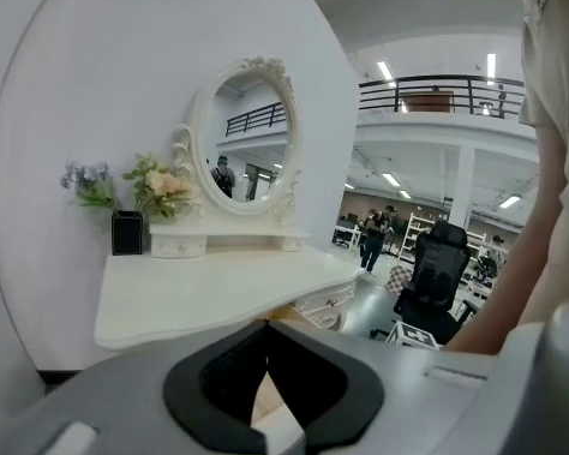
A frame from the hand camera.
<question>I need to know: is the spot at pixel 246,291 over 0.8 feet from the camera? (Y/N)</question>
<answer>Y</answer>
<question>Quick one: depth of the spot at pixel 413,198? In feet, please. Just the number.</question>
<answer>17.4</answer>
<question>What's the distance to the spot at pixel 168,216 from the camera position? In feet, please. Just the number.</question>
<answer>1.7</answer>
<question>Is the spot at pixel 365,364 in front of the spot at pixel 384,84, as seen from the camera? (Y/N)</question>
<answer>Y</answer>
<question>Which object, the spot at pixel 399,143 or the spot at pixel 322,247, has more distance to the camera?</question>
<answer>spot at pixel 399,143</answer>
